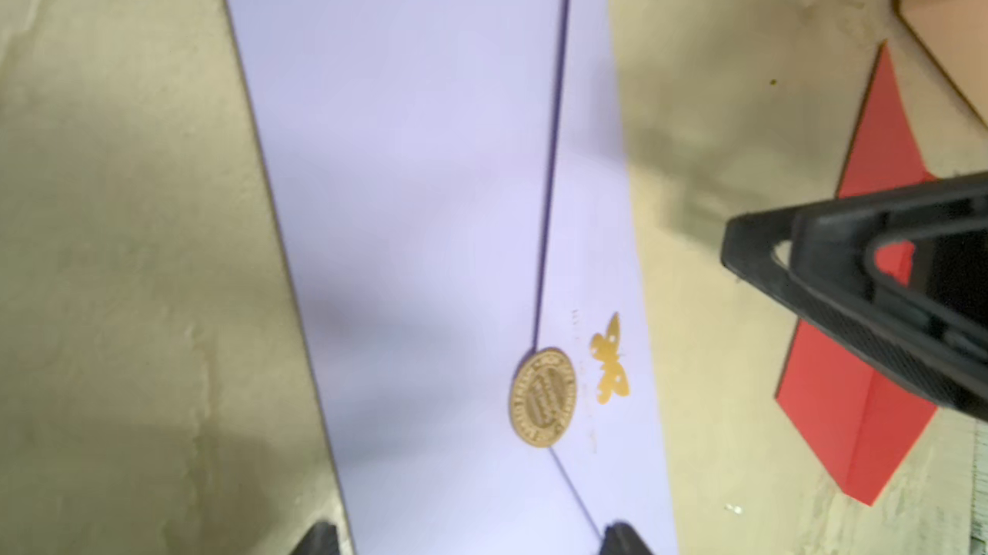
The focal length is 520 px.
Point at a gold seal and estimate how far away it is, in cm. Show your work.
Position in the image: (543, 390)
Endpoints: (542, 350), (542, 446)
Span in pixels = 446 - 350 = 96 px
Real span: about 2.6 cm
Depth = focal length * real span / span in pixels = 520 * 2.6 / 96 = 14.1 cm
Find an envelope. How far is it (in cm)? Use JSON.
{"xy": [431, 79], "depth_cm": 12.0}
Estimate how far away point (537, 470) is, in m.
0.144
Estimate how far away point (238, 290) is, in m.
0.097
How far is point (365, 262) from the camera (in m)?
0.112
